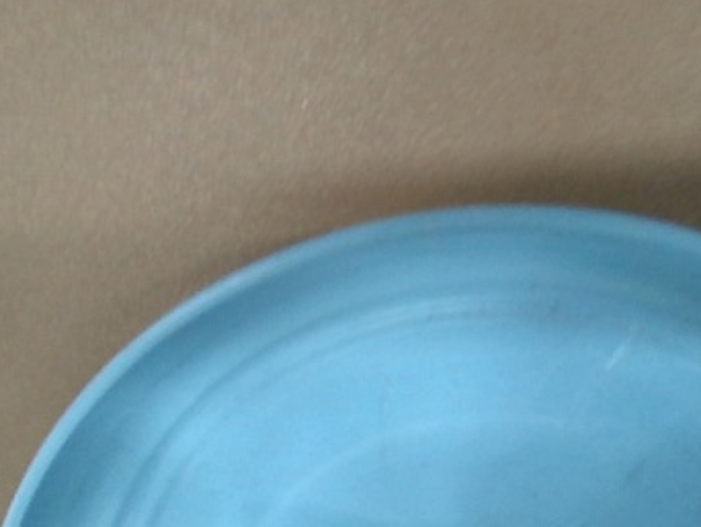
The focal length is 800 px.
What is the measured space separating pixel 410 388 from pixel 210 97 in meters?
0.067

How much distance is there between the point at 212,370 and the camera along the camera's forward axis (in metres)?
0.148

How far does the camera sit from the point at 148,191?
0.524 feet

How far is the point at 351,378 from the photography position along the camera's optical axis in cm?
15.0

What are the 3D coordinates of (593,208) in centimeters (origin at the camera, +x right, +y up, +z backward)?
(4.5, 1.0, -14.7)

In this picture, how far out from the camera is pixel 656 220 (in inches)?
5.72

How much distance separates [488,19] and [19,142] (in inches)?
3.67

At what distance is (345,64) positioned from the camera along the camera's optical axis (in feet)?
0.496

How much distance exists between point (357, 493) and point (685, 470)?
0.208 feet

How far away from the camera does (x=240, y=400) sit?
152 mm

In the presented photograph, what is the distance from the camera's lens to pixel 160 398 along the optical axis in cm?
14.7

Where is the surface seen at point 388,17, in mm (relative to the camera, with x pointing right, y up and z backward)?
(7, 44, -149)

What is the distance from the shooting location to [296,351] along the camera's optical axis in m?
0.148

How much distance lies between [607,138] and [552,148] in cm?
1.0

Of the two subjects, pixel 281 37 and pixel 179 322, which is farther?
pixel 281 37

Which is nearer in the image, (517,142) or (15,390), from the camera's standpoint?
(517,142)

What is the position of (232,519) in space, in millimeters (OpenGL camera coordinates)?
(-24, -52, -158)

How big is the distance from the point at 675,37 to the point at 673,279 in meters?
0.045

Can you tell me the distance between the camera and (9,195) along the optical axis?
164 millimetres

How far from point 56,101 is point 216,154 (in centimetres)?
3.3
